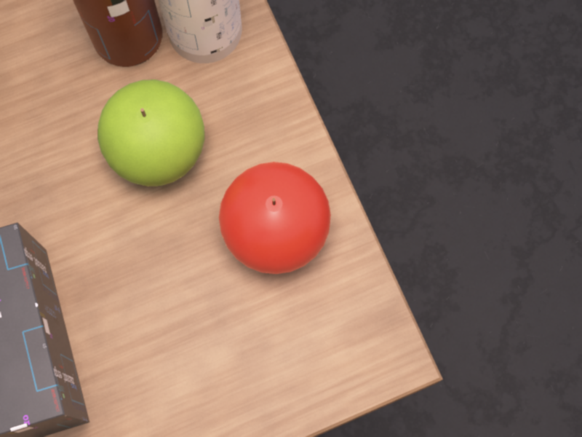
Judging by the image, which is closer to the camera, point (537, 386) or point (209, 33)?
point (209, 33)

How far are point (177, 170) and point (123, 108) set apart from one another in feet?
0.182

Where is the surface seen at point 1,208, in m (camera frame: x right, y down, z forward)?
(-0.209, -0.007, 0.706)

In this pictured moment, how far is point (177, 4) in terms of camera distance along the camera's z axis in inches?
25.47

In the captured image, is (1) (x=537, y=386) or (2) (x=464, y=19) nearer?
(1) (x=537, y=386)

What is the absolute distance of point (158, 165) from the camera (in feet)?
2.159

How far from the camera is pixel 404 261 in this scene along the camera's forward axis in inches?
57.78

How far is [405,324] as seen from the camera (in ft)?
2.243

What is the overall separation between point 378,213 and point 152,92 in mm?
862

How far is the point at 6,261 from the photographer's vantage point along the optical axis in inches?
24.25

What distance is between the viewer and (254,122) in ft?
2.371

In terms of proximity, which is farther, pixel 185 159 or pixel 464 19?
pixel 464 19

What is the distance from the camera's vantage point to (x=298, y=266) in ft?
2.153

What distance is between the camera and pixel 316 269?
27.32 inches

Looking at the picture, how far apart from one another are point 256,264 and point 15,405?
17.5 cm

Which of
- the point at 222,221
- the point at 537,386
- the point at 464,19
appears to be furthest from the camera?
the point at 464,19

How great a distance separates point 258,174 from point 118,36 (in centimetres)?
14.2

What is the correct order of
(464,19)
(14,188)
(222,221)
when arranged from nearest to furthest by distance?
(222,221) → (14,188) → (464,19)

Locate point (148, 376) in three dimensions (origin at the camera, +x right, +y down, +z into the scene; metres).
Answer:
(-0.098, 0.108, 0.674)

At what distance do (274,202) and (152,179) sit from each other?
0.095 metres

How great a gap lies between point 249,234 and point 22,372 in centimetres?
16.5

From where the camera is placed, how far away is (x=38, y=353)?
601mm

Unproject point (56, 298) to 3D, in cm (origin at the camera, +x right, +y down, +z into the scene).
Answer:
(-16.2, 5.6, 67.8)
